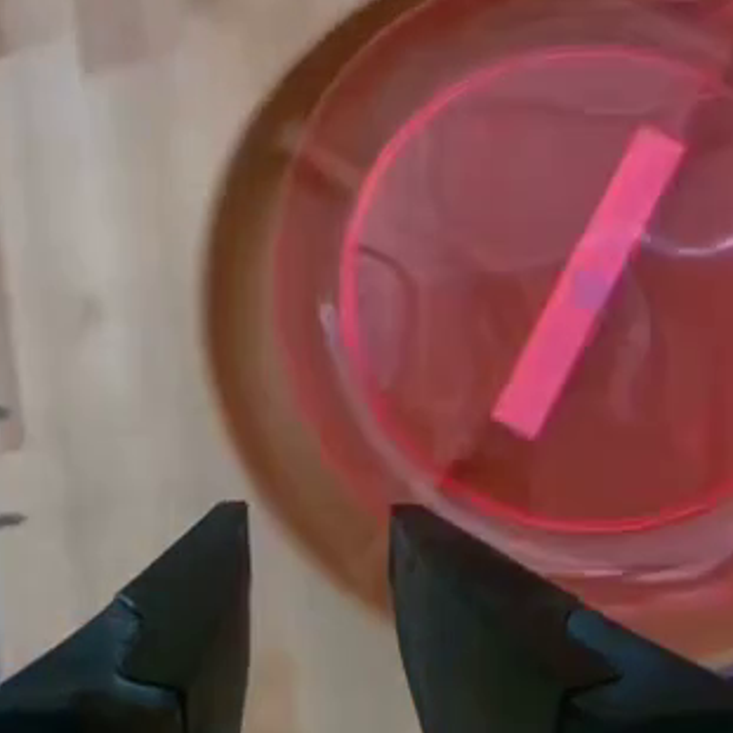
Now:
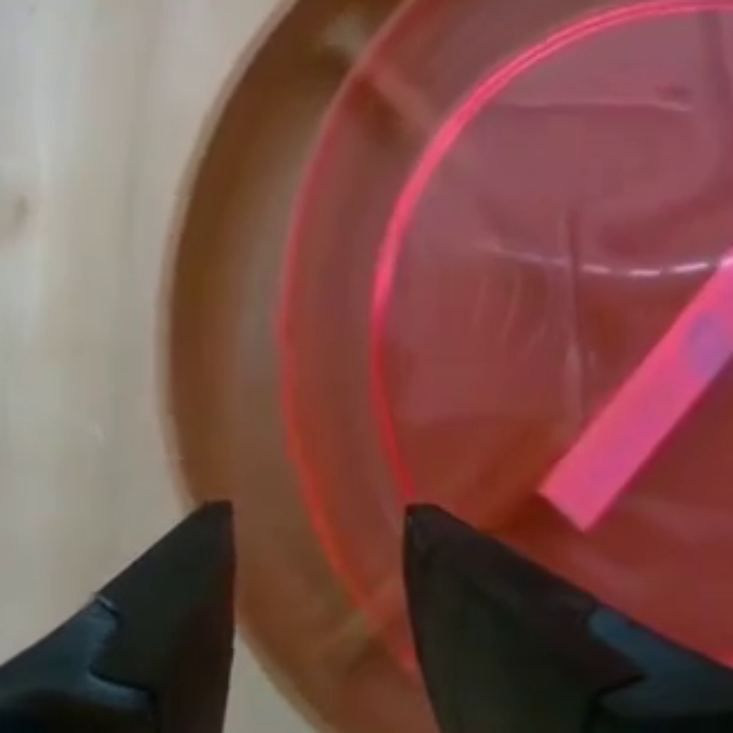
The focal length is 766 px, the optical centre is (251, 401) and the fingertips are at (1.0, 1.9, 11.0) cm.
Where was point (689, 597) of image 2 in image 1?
[613, 468]
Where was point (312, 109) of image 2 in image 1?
[275, 186]
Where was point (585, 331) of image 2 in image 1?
[494, 297]
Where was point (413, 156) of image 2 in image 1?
[350, 205]
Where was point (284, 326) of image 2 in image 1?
[283, 339]
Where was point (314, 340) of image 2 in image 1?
[305, 341]
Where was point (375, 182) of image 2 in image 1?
[326, 229]
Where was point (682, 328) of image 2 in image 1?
[566, 281]
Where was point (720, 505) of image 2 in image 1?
[620, 399]
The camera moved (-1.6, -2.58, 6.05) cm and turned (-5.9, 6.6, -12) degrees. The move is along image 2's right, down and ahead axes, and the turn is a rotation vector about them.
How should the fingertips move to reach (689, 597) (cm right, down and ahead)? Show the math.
Same point in image 1: (613, 468)
Lens distortion: small
Without the rotation = (613, 468) rotated by (5.9, -6.6, 12) degrees = (496, 449)
Disparity in x = 496 - 689 = -193 px
Pixels from centre = 496 - 251 = 245 px
Depth = (focal length * move right - pixels from centre * move ahead) / disparity = (766 * (-1.6) - 245 * 6.05) / (-193) = (-1225.6 - 1482.25) / (-193) = -2707.85 / (-193) = 14.0 cm
Right of the camera = (x - centre x) * depth / focal length = (689 - 251) * 14.0 / 766 = 8.0 cm
Down from the camera = (y - centre y) * depth / focal length = (597 - 401) * 14.0 / 766 = 3.6 cm
Offset = (right, down, depth) - fingertips = (8.0, 3.6, 14.0) - (1.0, 1.9, 11.0) = (7.0, 1.7, 3.0) cm
Between the fingers? no
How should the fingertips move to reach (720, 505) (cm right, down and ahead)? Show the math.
Same point in image 1: (620, 399)
Lens distortion: small
Without the rotation = (620, 399) rotated by (5.9, -6.6, 12) degrees = (518, 387)
Disparity in x = 518 - 720 = -202 px
Pixels from centre = 518 - 251 = 267 px
Depth = (focal length * move right - pixels from centre * move ahead) / disparity = (766 * (-1.6) - 267 * 6.05) / (-202) = (-1225.6 - 1615.35) / (-202) = -2840.95 / (-202) = 14.1 cm
Right of the camera = (x - centre x) * depth / focal length = (720 - 251) * 14.1 / 766 = 8.6 cm
Down from the camera = (y - centre y) * depth / focal length = (505 - 401) * 14.1 / 766 = 1.9 cm
Offset = (right, down, depth) - fingertips = (8.6, 1.9, 14.1) - (1.0, 1.9, 11.0) = (7.6, 0.0, 3.1) cm
Between the fingers? no
